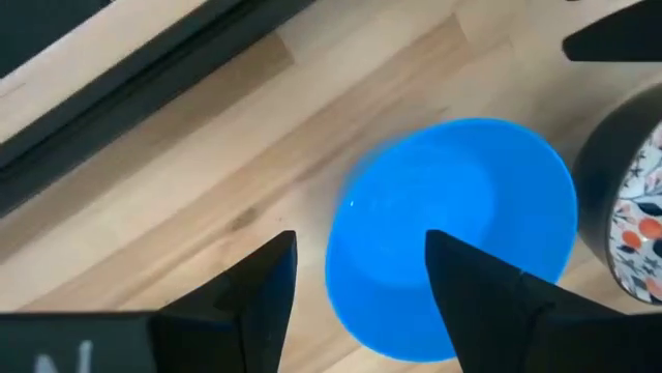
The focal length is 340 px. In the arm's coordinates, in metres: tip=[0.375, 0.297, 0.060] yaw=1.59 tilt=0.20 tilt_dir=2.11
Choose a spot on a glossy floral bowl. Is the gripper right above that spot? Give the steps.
Glossy floral bowl: pixel (617, 172)
Spot straight below the gripper: (331, 193)
Gap right in the picture ~ 0.122 m
Gap up in the picture ~ 0.016 m
Picture right, in the arm's axes = (cos(yaw), sin(yaw)) = (cos(1.59), sin(1.59)) = (-0.019, 1.000)
Picture up, in the arm's axes = (-sin(yaw), cos(yaw)) = (-1.000, -0.019)
Move = gap right * picture right + gap up * picture up = 0.122 * (-0.019, 1.000) + 0.016 * (-1.000, -0.019) = (-0.018, 0.122) m
Goal = tip + move = (0.375, 0.297) + (-0.018, 0.122) = (0.357, 0.419) m
Distance to move = sqrt((-0.018)**2 + 0.122**2) = 0.123 m
Lined up (within 0.02 m)? 0.123 >= 0.02, so no
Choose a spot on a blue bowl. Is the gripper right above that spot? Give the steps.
Blue bowl: pixel (470, 179)
Spot straight below the gripper: (331, 193)
Gap right in the picture ~ 0.076 m
Gap up in the picture ~ 0.006 m
Picture right, in the arm's axes = (cos(yaw), sin(yaw)) = (cos(1.59), sin(1.59)) = (-0.019, 1.000)
Picture up, in the arm's axes = (-sin(yaw), cos(yaw)) = (-1.000, -0.019)
Move = gap right * picture right + gap up * picture up = 0.076 * (-0.019, 1.000) + 0.006 * (-1.000, -0.019) = (-0.007, 0.076) m
Goal = tip + move = (0.375, 0.297) + (-0.007, 0.076) = (0.368, 0.373) m
Distance to move = sqrt((-0.007)**2 + 0.076**2) = 0.076 m
Lined up (within 0.02 m)? 0.076 >= 0.02, so no
